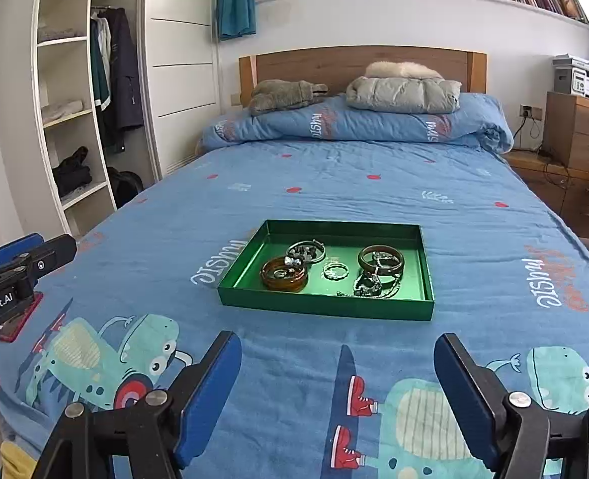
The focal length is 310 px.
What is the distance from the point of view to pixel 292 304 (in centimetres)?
41.2

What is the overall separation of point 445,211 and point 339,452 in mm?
603

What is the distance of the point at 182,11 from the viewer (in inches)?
57.89

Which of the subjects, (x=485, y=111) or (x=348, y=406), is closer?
(x=348, y=406)

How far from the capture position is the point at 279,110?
1486mm

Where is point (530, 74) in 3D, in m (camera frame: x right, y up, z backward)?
(1.422, 1.075, -1.311)

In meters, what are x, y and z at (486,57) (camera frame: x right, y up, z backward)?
(1.072, 1.102, -1.330)

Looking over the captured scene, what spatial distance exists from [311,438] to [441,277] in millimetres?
319

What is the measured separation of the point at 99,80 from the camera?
118.0 centimetres

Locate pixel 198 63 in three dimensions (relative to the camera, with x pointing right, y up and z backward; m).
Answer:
(-0.673, 1.167, -1.764)

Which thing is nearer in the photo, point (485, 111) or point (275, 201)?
point (275, 201)

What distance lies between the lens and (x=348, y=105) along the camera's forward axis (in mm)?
1388

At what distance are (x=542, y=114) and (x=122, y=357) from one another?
7.543 ft

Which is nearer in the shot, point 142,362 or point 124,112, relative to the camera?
point 142,362

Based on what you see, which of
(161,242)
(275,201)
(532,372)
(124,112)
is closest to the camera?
(532,372)

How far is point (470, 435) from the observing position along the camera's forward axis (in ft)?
0.212

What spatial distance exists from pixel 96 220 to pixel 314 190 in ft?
4.362

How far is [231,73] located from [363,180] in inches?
63.67

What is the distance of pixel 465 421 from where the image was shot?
70 mm

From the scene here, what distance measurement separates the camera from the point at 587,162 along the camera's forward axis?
1110 millimetres

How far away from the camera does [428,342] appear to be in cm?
33.9

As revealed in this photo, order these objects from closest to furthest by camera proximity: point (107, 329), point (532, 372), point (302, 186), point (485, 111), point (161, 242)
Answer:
point (532, 372)
point (107, 329)
point (161, 242)
point (302, 186)
point (485, 111)

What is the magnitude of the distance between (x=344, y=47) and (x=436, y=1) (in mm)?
670
